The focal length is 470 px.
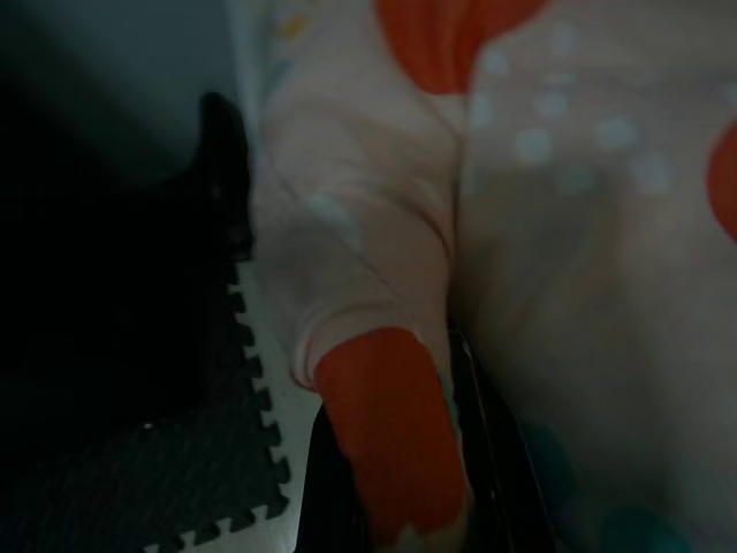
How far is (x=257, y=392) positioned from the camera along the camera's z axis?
2.011 ft

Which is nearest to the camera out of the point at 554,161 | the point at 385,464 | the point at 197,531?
the point at 385,464

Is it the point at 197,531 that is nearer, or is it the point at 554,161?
the point at 554,161

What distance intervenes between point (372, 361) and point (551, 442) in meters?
0.035

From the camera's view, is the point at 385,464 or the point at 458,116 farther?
the point at 458,116

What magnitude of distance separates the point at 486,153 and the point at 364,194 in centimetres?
2.7

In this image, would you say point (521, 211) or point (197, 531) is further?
point (197, 531)

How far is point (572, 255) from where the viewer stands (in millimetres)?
79

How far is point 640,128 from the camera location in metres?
0.081

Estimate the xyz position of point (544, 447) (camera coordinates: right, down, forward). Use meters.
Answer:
(0.028, 0.028, 0.076)

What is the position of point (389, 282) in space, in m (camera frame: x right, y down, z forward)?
(0.003, 0.001, 0.078)

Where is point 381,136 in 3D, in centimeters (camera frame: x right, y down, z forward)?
(0.2, -3.1, 10.6)

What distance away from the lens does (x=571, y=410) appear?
73mm

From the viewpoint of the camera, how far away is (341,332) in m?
0.065

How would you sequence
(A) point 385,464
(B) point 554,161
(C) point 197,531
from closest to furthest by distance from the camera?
(A) point 385,464 → (B) point 554,161 → (C) point 197,531

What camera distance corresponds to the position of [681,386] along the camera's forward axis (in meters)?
0.065

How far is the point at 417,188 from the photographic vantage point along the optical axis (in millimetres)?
99

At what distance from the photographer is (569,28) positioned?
0.091 meters

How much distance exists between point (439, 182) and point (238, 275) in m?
0.664

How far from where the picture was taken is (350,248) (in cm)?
8.4

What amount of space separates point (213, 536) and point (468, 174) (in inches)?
23.75

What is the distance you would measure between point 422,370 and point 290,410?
0.567 metres
